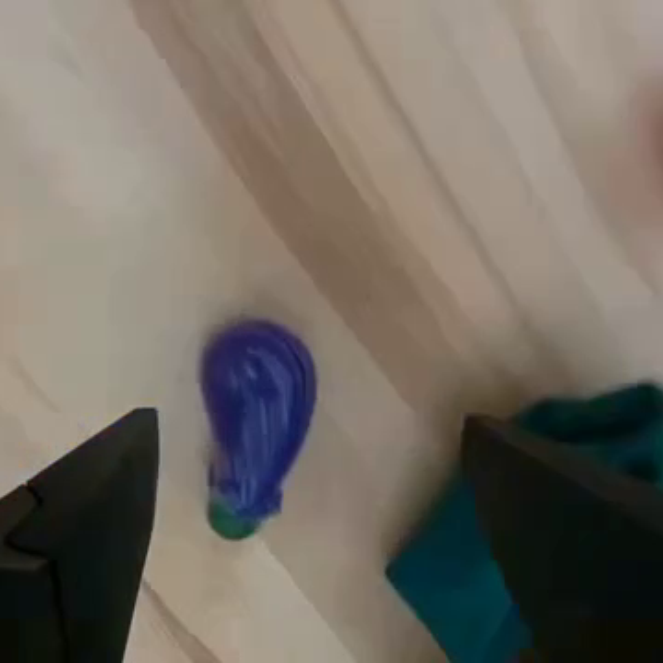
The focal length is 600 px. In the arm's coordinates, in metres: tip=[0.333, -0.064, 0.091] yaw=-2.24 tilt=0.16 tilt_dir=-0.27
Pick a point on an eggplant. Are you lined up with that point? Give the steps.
Eggplant: at (255, 415)
Spot straight below the gripper: (302, 350)
Offset right in the image ≈ -0.014 m
Offset up in the image ≈ -0.019 m
Image right, in the arm's axes = (cos(yaw), sin(yaw)) = (cos(-2.24), sin(-2.24)) = (-0.620, -0.784)
Image up, in the arm's axes = (-sin(yaw), cos(yaw)) = (0.784, -0.620)
Move = offset right × image right + offset up × image up = -0.014 × (-0.620, -0.784) + (-0.019) × (0.784, -0.620) = (-0.006, 0.023) m
Goal = tip + move = (0.333, -0.064) + (-0.006, 0.023) = (0.327, -0.041) m
Length of the move = √((-0.006)² + 0.023²) = 0.024 m
Lined up (within 0.02 m)? 0.024 ≥ 0.02, so no
